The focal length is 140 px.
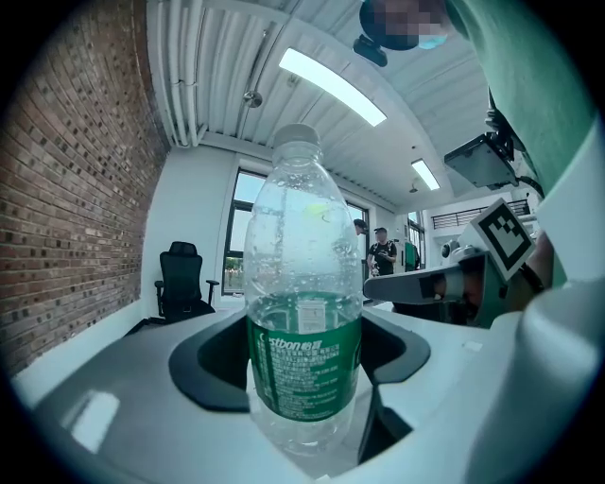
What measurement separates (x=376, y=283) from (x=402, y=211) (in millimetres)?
5143

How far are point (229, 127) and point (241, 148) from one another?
1.298 feet

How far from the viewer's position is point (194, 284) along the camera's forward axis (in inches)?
56.63

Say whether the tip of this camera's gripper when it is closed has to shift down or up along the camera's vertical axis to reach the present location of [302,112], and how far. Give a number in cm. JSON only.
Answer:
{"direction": "up", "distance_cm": 174.3}

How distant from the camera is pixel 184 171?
63.03 inches

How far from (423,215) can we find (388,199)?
3578mm

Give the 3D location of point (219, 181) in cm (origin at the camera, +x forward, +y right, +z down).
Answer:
(186.9, -122.8, -86.8)

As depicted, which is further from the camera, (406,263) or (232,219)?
(406,263)

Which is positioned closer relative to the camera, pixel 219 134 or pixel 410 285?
pixel 410 285

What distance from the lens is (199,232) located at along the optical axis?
1.686 meters

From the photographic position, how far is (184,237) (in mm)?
1576

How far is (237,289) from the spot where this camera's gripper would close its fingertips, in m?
2.418

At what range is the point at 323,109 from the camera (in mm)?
1430

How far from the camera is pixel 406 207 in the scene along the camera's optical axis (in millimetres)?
3909

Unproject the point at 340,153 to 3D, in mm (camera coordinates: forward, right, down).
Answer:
(2273, 689, -1548)

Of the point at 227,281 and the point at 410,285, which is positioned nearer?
the point at 410,285

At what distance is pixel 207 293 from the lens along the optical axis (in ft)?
5.409

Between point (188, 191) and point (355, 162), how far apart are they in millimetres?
2863

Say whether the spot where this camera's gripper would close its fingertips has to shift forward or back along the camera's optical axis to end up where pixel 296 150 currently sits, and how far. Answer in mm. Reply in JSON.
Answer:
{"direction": "back", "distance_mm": 34}

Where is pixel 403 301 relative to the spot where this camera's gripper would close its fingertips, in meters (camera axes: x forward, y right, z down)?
(0.015, 0.098, 0.011)

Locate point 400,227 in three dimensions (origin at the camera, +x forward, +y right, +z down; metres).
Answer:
(4.509, 3.514, -0.456)

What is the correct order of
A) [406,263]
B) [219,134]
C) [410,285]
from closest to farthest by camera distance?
[410,285]
[219,134]
[406,263]

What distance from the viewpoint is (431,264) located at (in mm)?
5229

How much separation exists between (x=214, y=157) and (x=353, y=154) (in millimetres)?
2334

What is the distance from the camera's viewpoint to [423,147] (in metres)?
1.689

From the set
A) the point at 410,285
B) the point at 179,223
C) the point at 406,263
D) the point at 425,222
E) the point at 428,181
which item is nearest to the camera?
the point at 410,285

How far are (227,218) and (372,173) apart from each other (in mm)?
2945
